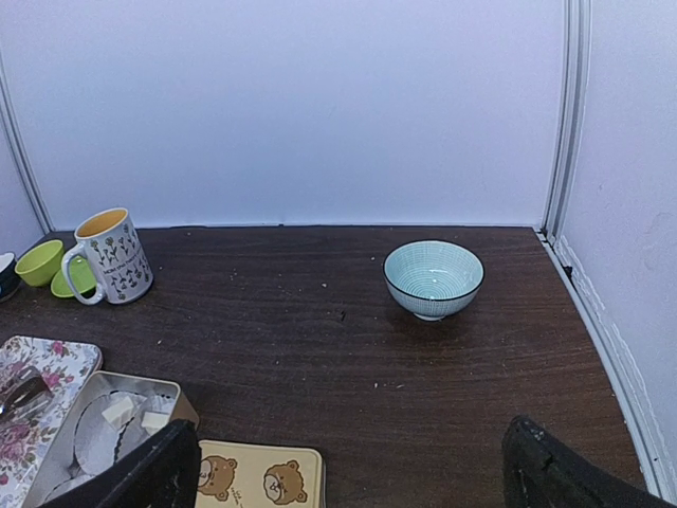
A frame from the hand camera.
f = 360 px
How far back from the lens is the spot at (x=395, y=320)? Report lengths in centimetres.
40.5 cm
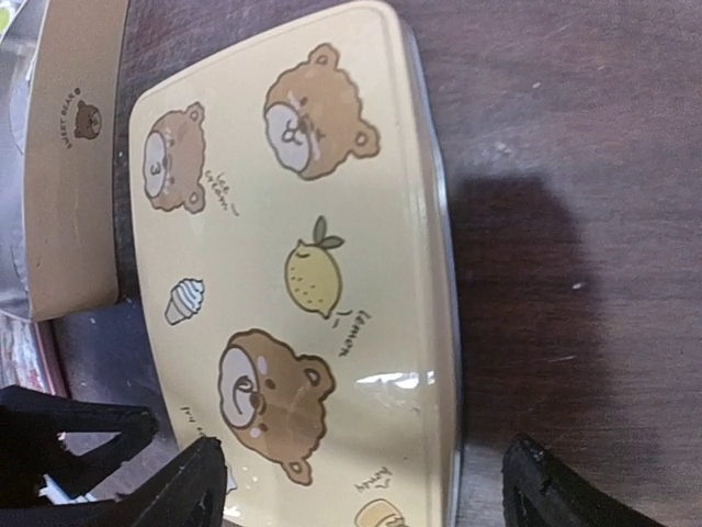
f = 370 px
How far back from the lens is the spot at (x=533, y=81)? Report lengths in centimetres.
8.6 cm
